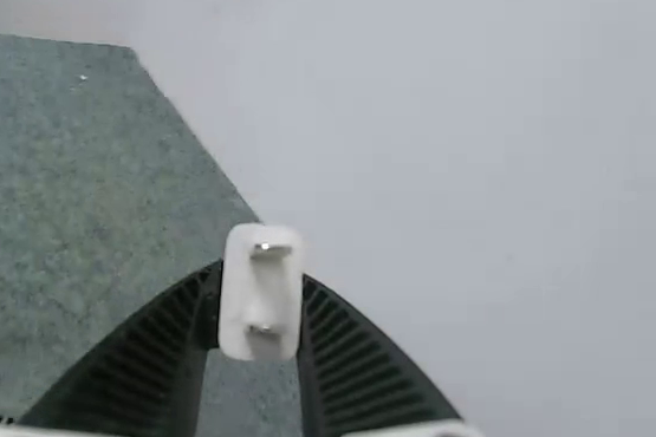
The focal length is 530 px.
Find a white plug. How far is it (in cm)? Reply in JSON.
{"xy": [261, 265], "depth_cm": 12.1}
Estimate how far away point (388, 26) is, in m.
0.504
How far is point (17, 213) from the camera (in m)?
0.426
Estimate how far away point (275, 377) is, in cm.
43.6
